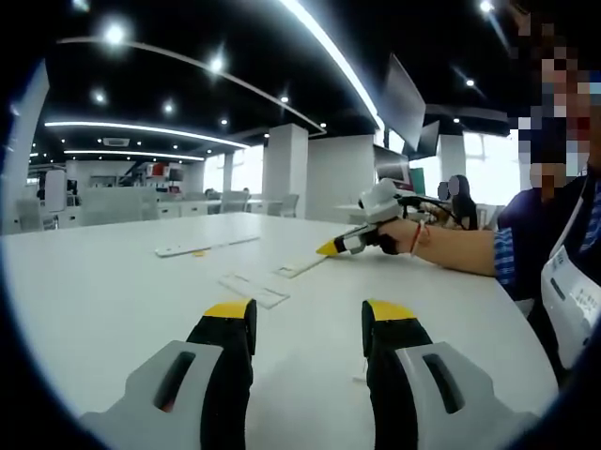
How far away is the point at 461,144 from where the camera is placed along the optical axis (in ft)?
11.826

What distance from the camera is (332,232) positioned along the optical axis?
0.646 metres

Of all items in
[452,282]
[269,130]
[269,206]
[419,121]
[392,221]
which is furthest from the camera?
[269,130]

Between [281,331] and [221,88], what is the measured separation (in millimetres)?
3854

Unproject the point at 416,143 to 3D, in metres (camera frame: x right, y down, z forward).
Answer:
(0.751, -0.537, 1.148)

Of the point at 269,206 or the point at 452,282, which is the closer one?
the point at 452,282

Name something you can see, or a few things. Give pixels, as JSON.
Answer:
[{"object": "striped blue cloth sleeve", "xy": [509, 256]}, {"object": "broad white table", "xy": [113, 281]}]

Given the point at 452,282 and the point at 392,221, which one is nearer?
the point at 452,282

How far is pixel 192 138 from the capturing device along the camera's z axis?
4676 millimetres

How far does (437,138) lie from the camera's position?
140.1 cm

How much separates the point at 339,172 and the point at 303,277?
16.032 ft

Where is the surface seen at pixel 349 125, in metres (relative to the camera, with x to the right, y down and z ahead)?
(1.055, -2.403, 4.464)

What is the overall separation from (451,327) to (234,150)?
6747mm

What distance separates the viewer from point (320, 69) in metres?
2.434

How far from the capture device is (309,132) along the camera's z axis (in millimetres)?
4808

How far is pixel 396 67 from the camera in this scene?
68.0 centimetres

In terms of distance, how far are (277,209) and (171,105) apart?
10.337ft

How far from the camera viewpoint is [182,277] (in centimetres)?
25.6
